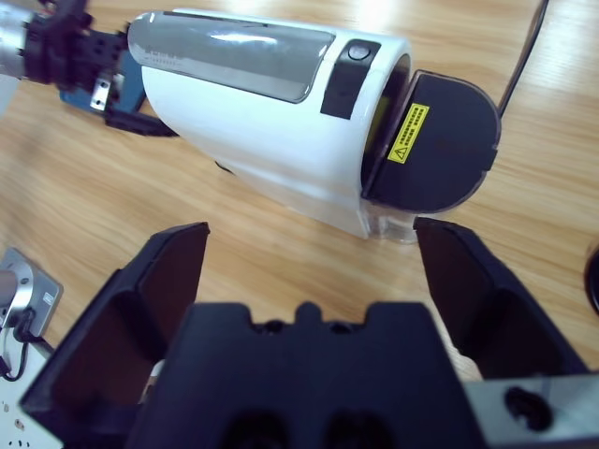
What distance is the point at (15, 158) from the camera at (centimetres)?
58.6cm
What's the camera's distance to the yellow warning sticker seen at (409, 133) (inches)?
7.8in
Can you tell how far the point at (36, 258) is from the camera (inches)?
20.1in
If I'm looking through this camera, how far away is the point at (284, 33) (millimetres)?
179mm
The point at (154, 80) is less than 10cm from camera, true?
no
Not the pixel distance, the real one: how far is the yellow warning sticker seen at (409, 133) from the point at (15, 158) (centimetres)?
81.6cm
